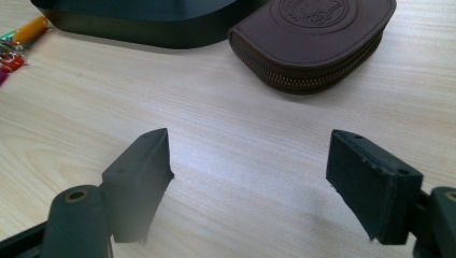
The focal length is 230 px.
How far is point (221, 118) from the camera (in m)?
0.17
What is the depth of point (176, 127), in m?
0.17
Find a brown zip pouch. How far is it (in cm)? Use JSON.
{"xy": [316, 37], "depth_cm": 15.2}
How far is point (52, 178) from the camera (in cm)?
16.8
